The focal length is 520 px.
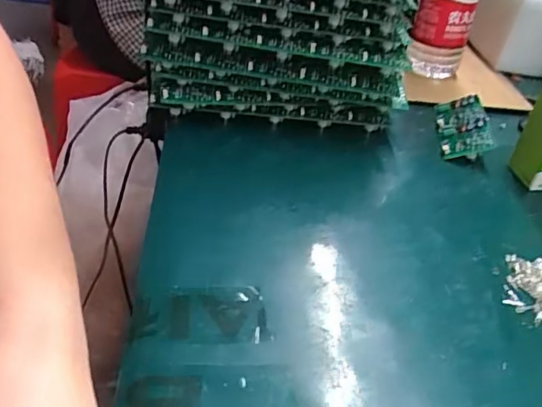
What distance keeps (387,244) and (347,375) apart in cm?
11.8

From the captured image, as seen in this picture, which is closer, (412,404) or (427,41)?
(412,404)

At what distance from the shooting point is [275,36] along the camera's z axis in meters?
0.453

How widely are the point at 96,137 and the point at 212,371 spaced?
51.7cm

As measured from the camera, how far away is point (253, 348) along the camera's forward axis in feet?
0.966

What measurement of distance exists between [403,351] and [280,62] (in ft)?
0.877

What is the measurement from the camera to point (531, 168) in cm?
43.7

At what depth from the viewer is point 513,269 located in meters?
0.363

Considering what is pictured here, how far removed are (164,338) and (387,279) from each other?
0.149m

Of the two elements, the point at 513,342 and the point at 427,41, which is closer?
the point at 513,342

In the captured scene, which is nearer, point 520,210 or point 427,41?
point 520,210

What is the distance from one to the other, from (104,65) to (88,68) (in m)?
0.038

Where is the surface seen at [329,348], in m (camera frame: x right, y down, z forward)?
(0.033, 0.083, 0.299)

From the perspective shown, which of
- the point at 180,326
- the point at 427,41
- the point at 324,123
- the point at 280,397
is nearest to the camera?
the point at 280,397

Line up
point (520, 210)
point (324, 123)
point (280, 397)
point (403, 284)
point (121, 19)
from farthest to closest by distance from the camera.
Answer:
point (121, 19)
point (324, 123)
point (520, 210)
point (403, 284)
point (280, 397)

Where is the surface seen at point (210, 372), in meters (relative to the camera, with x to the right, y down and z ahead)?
(-0.032, 0.090, 0.279)

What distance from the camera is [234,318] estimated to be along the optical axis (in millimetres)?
310

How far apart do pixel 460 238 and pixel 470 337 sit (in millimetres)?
94

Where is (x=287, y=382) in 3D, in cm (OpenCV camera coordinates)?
(0.9, 9.6, 28.1)

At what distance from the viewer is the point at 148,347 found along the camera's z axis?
288 mm

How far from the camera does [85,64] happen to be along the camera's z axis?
1.258 m

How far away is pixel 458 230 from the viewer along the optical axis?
15.55 inches

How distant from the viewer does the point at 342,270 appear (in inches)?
13.64
